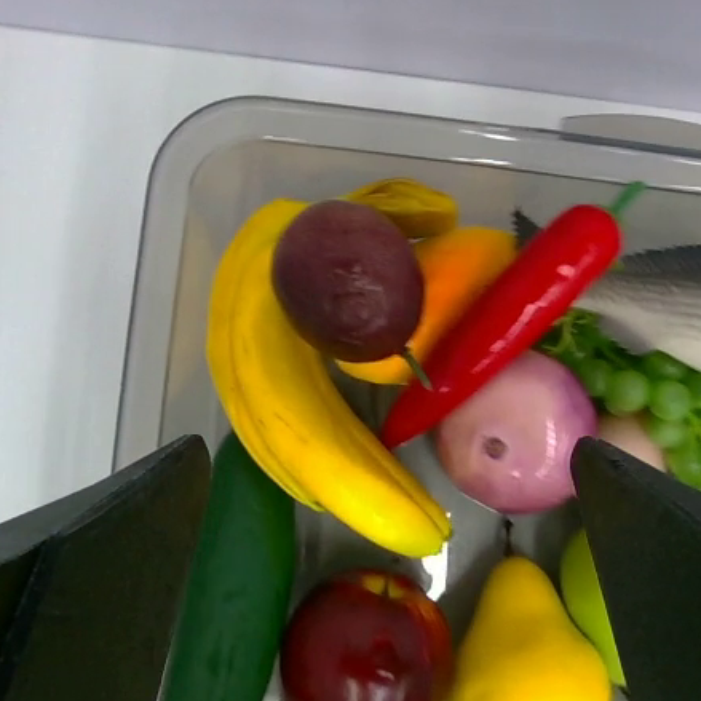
1. From the TCP, which is closer: the dark red apple at (366, 661) or the yellow pear at (530, 693)?
The dark red apple
2. Give the lateral move that would center the gripper on the banana at (281, 401). Roughly is fine.
Left: 2 inches
3. Estimate how far from the lens the banana at (281, 401) is. Roughly is fine.
10 inches
